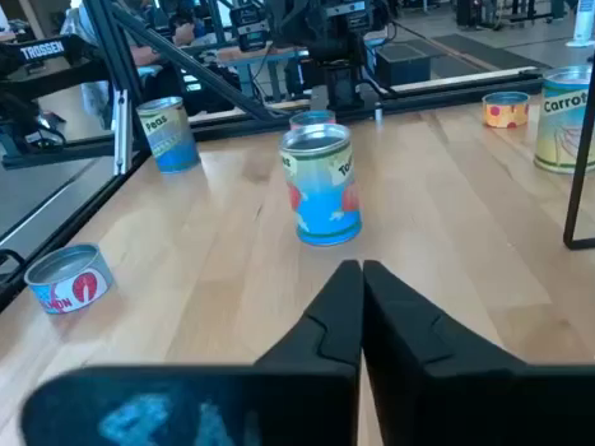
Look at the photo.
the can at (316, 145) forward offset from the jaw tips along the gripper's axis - 27.0 cm
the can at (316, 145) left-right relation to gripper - left
